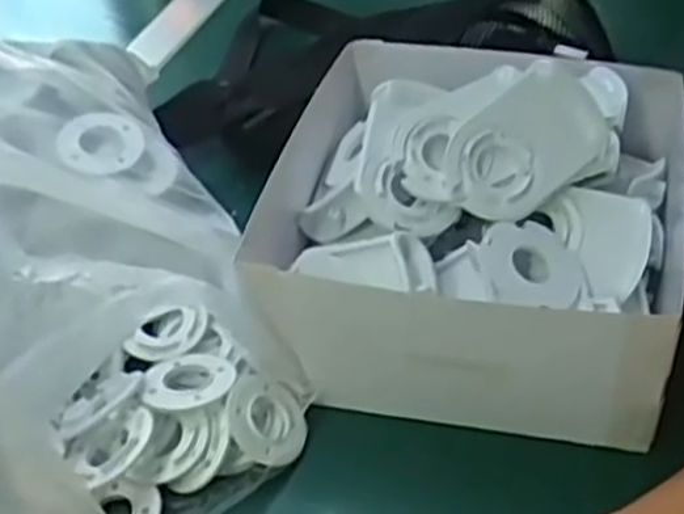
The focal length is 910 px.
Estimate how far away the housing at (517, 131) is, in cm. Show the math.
Edges: (461, 206), (596, 104)
Actual size ≈ 8.5 cm
Size in the image = √((596 - 461)² + (206 - 104)²) = 169 px
Depth = focal length × actual size / size in the image = 910 × 8.5 / 169 = 45.8 cm
